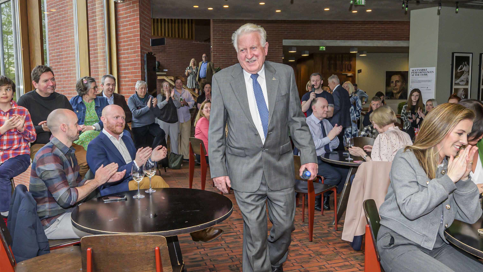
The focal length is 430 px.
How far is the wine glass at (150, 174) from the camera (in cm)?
304.9
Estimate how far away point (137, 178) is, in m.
2.943
